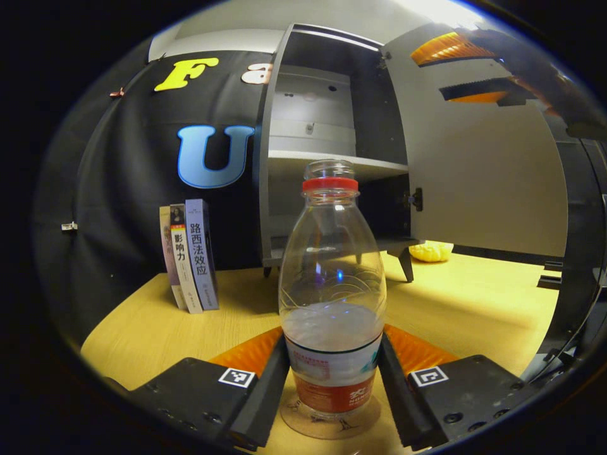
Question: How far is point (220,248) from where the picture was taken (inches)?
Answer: 28.0 inches

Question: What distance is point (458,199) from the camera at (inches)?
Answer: 12.3 inches

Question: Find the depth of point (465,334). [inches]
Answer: 8.4 inches

